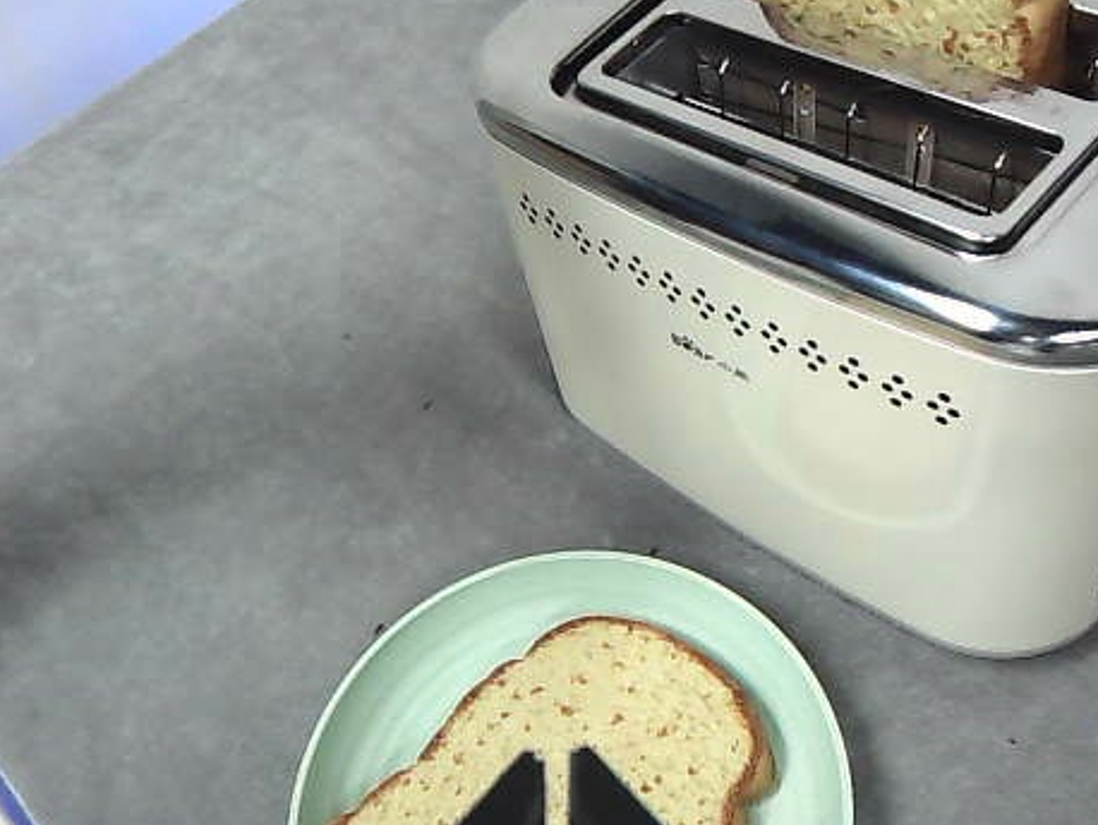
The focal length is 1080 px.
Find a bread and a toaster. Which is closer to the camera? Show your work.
Bread: at (988, 10), depth ≈ 31.6 cm
Toaster: at (924, 322), depth ≈ 27.4 cm
Compare the depths: 27.4 < 31.6
Closer: toaster
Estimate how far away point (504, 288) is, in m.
0.573
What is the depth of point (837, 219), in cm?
29.0
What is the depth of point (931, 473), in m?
0.316
